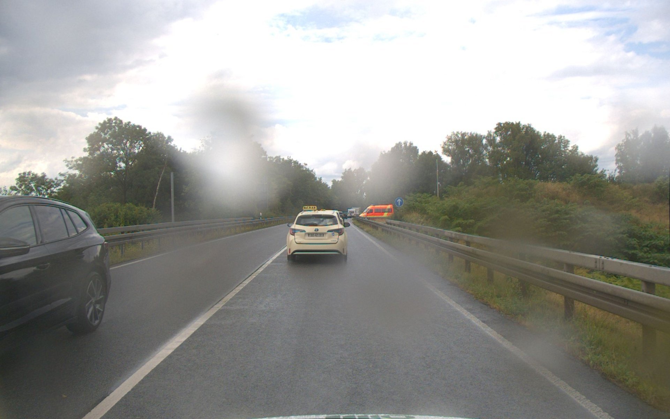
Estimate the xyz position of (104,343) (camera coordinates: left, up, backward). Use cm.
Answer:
(269, -149, -643)

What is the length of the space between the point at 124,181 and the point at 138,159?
3982 mm

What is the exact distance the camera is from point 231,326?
728 centimetres

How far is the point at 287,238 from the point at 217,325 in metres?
8.44

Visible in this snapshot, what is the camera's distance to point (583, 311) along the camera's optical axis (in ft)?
27.5

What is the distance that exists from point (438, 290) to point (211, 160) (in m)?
41.6

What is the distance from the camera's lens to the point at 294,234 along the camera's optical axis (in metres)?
15.4

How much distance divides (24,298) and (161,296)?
4.53 m

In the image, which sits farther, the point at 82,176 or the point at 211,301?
the point at 82,176

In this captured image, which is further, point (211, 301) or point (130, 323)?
point (211, 301)

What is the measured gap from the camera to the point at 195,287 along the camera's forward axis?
434 inches

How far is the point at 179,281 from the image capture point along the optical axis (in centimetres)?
1178

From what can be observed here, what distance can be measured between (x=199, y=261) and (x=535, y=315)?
433 inches

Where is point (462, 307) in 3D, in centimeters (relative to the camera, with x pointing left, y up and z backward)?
(-192, -151, -883)

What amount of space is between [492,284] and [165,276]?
23.5 ft

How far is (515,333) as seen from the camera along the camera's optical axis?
7050mm

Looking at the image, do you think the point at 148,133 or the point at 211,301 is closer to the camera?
the point at 211,301

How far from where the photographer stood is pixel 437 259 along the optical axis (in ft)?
51.3

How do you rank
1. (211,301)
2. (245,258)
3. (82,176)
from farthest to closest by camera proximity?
(82,176) > (245,258) > (211,301)

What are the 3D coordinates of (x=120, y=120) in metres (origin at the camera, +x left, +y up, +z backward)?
(25.97, 9.62, -66.51)

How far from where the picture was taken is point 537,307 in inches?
347

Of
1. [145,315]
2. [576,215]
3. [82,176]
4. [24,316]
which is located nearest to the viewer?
[24,316]

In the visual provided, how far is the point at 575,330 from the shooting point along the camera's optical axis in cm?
701
